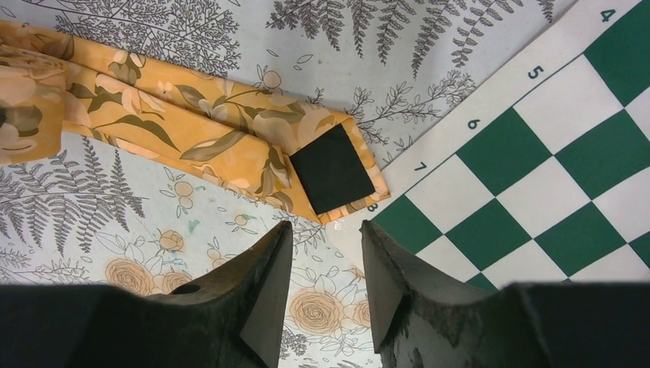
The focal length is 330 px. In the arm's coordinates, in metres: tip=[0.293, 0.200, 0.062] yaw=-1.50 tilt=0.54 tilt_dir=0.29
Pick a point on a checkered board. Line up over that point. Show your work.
Checkered board: at (536, 146)
Spot straight below the gripper: (339, 187)
Gap right in the picture: about 0.109 m
Gap up in the picture: about 0.027 m
Picture right, in the arm's axes = (cos(yaw), sin(yaw)) = (cos(-1.50), sin(-1.50)) = (0.071, -0.997)
Picture up, in the arm's axes = (-sin(yaw), cos(yaw)) = (0.997, 0.071)
Move = gap right * picture right + gap up * picture up = 0.109 * (0.071, -0.997) + 0.027 * (0.997, 0.071) = (0.035, -0.107) m
New position = tip + move = (0.293, 0.200) + (0.035, -0.107) = (0.328, 0.093) m
Length of the move = sqrt(0.035^2 + (-0.107)^2) = 0.113 m
Already lined up (within 0.02 m)? 0.113 >= 0.02, so no
